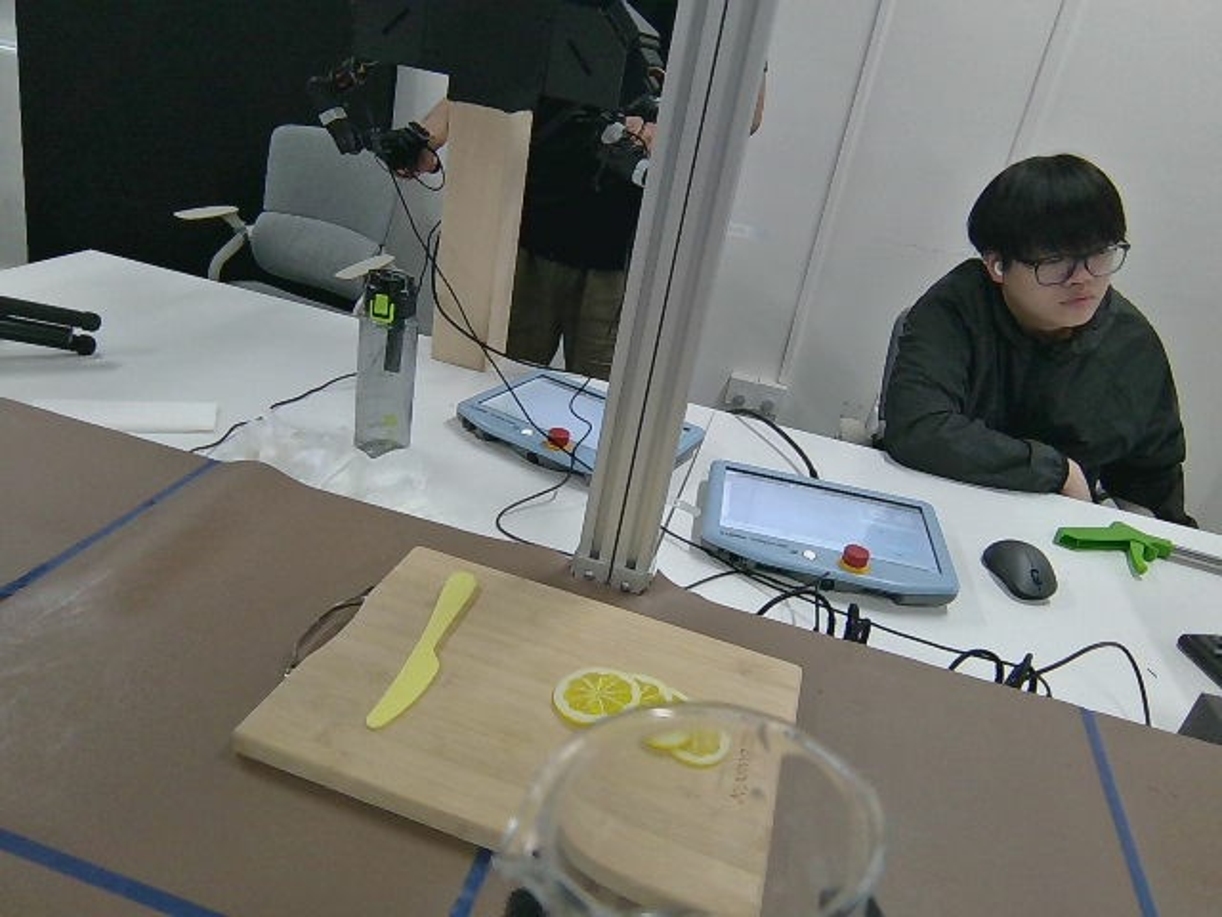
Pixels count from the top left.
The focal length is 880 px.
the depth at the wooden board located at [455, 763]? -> 541 mm.
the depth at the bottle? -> 1003 mm.
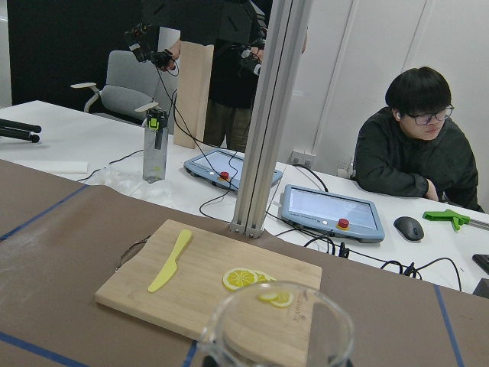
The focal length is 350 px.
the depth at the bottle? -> 1006 mm.
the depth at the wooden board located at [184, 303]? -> 546 mm.
